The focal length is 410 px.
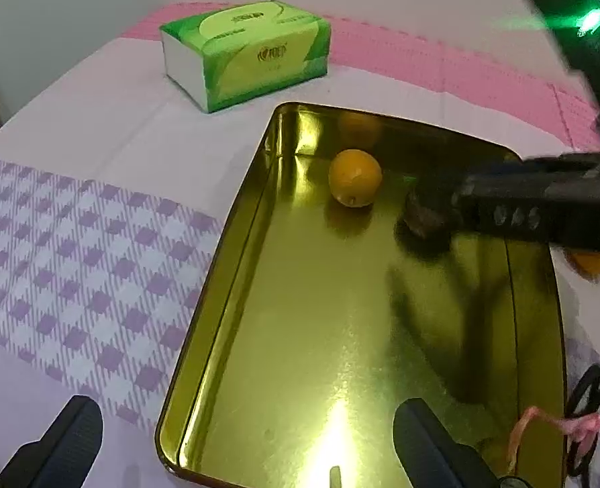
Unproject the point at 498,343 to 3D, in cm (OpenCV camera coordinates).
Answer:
(13.2, 6.1, 24.3)

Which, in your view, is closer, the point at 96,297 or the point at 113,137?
the point at 96,297

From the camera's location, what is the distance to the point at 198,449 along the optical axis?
0.631 ft

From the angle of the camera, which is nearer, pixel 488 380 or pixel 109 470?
pixel 109 470

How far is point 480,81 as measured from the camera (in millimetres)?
459

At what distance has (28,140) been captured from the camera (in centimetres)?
35.1

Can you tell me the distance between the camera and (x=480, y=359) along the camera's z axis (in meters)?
0.24

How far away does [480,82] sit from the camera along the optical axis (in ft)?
1.51

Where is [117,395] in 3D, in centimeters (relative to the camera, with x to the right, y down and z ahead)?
(-10.3, 8.6, 20.7)

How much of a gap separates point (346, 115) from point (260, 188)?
0.286ft

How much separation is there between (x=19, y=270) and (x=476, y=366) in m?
0.32

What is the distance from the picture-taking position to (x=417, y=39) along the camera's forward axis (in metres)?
0.52

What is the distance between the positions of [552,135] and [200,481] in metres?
0.48

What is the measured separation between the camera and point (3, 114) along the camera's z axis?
0.94 metres

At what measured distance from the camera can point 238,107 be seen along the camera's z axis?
15.02 inches

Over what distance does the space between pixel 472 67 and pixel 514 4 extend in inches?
4.63

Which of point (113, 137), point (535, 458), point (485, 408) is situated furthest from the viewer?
point (113, 137)

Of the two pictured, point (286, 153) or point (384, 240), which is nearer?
point (384, 240)

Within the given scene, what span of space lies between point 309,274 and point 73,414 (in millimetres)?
193

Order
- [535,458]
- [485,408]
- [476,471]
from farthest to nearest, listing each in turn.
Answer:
[485,408], [535,458], [476,471]

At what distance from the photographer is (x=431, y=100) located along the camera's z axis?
415mm

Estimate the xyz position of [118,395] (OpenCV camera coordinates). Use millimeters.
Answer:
(-102, 86, 208)

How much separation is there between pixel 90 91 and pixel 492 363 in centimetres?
46.8
